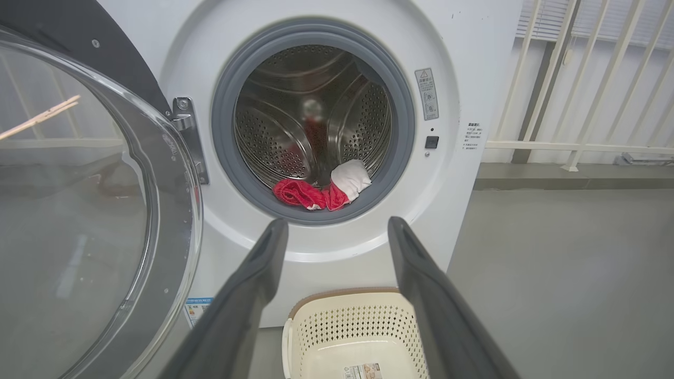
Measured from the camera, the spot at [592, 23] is 1.123 m away.
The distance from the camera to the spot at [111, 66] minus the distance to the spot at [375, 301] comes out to -0.310 m.
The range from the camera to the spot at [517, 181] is 1.381 m.
